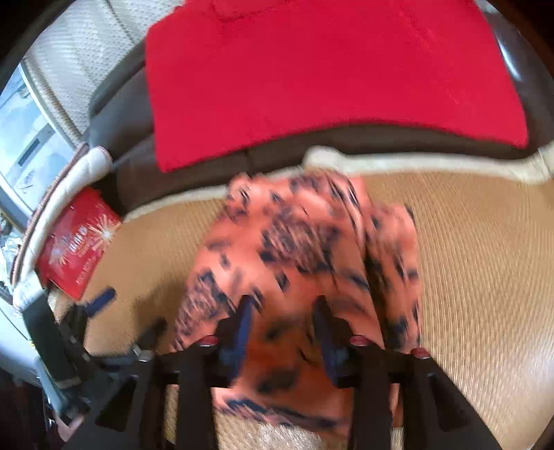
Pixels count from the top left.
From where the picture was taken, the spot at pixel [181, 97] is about 33.8 cm away.
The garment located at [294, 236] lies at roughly 18.1 cm from the camera.
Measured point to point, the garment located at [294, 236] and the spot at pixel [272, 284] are 4.6 cm apart.
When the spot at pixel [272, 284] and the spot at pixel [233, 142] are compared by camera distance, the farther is the spot at pixel [233, 142].
